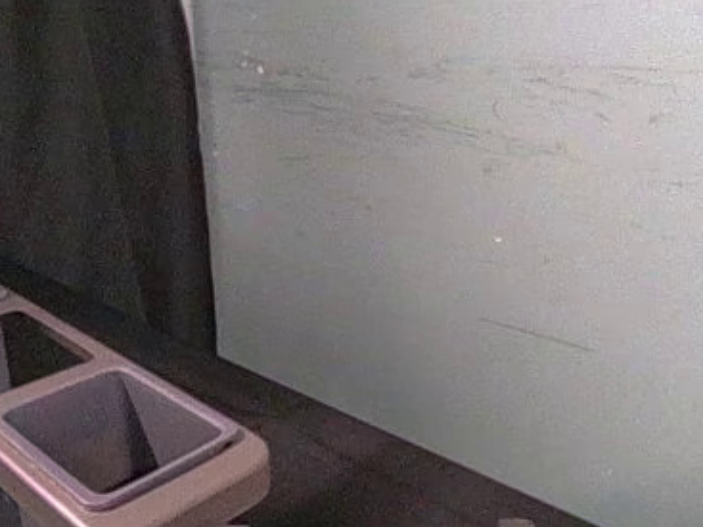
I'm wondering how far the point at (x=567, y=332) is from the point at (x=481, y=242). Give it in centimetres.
about 12.4 centimetres
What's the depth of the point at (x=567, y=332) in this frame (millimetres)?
about 753 millimetres
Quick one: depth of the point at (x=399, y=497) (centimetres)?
about 45.1 centimetres
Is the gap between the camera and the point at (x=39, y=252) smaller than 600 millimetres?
no
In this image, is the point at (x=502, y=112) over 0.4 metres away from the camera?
yes
